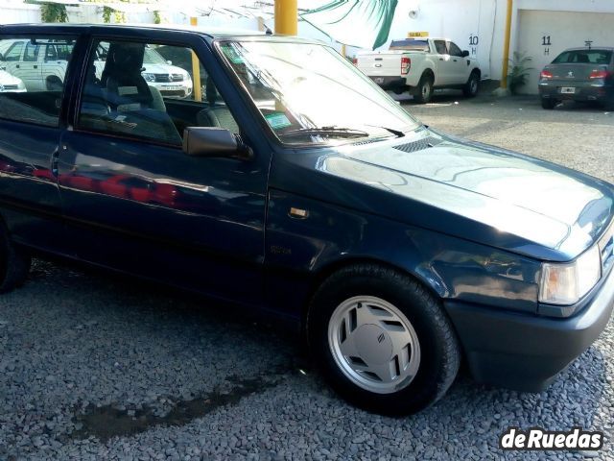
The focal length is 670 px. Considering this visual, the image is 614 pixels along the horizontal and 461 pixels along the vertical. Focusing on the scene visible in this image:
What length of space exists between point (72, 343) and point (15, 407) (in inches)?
26.7

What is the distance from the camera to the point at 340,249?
2.93m

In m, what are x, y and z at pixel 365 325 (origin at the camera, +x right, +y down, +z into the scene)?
(0.26, 0.42, 2.98)

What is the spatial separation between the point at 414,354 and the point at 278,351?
1.02m

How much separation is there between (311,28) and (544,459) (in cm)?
2171

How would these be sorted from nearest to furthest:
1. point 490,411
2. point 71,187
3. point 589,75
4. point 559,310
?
1. point 559,310
2. point 490,411
3. point 71,187
4. point 589,75

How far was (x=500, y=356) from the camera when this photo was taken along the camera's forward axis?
2730mm

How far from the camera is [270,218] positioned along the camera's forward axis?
10.2 ft

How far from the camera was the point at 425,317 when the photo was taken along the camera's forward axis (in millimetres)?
2775

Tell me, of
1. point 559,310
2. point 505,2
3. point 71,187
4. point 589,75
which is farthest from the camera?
point 505,2

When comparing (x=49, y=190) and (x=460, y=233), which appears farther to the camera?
(x=49, y=190)

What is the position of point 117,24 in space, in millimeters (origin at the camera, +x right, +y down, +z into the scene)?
(-1090, -1184, 3834)

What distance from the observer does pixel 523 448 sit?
2.84 m

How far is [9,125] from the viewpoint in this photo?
13.3 ft

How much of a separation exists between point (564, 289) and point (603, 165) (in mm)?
6917

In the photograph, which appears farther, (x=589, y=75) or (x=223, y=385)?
(x=589, y=75)

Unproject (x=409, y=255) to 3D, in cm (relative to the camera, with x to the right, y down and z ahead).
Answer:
(42, 11, 277)

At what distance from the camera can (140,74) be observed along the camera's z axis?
3768mm

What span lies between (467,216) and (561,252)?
391 mm

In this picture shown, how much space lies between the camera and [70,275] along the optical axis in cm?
479

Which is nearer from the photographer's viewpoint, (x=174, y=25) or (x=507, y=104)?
(x=174, y=25)

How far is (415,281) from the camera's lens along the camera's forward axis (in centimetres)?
280

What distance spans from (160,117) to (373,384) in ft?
5.80
